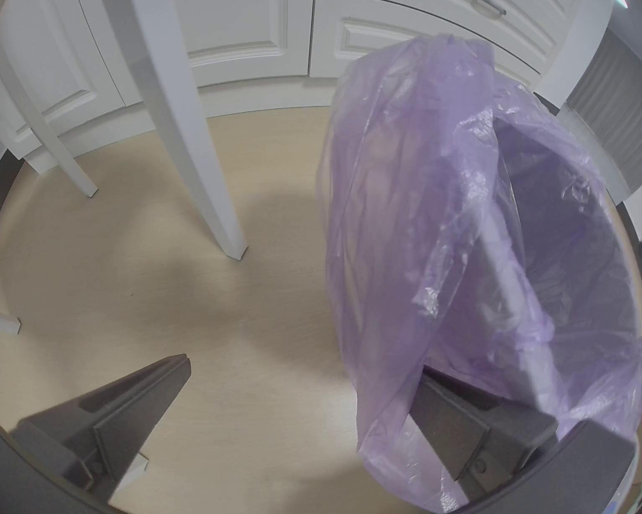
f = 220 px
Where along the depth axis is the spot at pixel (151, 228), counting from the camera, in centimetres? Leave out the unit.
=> 28.6
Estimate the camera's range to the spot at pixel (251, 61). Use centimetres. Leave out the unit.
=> 31.8
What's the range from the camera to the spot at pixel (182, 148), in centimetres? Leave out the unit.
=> 11.4
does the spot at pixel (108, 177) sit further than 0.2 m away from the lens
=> yes
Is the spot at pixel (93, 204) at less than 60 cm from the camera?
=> yes
